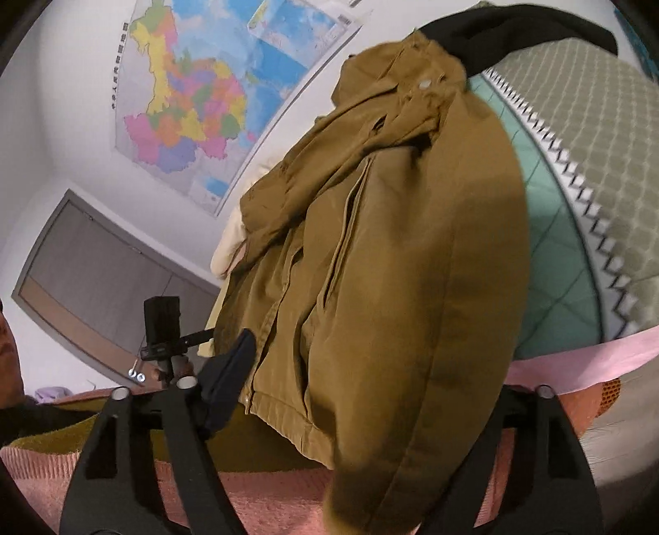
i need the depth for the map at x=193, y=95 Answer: 20.9 inches
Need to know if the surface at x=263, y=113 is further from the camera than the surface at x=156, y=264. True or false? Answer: false
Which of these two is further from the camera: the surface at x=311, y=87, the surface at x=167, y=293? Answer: the surface at x=167, y=293
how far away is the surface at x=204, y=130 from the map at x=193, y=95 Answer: 5.1 inches
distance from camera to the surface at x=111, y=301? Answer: 48.1 inches
